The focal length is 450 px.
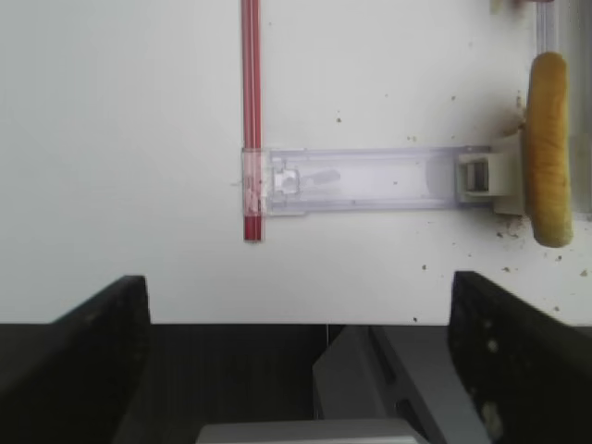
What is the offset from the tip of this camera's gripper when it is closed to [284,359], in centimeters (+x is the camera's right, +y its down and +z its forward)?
(-2.7, 30.0, 82.1)

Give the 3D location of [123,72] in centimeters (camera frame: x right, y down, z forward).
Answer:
(-10.1, -7.5, 26.6)

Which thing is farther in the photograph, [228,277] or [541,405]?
[228,277]

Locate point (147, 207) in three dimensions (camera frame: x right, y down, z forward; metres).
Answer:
(-0.088, 0.004, 0.267)

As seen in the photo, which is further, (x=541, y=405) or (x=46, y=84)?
(x=46, y=84)

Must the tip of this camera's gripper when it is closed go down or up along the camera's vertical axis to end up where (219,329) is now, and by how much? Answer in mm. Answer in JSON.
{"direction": "down", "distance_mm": 228}

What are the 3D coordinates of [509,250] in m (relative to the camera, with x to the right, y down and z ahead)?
(0.121, 0.028, 0.260)

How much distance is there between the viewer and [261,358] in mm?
946

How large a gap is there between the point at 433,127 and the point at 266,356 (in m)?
0.79

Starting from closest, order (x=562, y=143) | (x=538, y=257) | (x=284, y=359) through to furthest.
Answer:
(x=562, y=143) → (x=538, y=257) → (x=284, y=359)

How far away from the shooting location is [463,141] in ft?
0.85

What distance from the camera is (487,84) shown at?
259mm

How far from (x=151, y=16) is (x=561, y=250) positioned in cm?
27.1

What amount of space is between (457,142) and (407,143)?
0.03 m

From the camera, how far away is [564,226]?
0.608ft

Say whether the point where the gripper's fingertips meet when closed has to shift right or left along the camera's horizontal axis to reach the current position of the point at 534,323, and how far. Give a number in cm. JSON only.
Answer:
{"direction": "right", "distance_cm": 4.5}

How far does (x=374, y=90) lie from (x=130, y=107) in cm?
14.2

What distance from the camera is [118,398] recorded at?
0.10 metres

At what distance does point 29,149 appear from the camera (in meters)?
0.27

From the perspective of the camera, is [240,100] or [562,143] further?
[240,100]

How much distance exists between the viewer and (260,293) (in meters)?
0.27

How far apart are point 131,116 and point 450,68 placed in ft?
0.61

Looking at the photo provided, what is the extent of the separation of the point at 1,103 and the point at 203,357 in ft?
2.57

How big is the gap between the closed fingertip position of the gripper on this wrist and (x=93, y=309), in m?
0.05

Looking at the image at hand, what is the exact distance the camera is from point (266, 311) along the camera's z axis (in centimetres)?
26.5

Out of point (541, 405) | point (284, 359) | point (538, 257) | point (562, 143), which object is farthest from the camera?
point (284, 359)

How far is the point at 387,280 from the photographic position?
0.26 metres
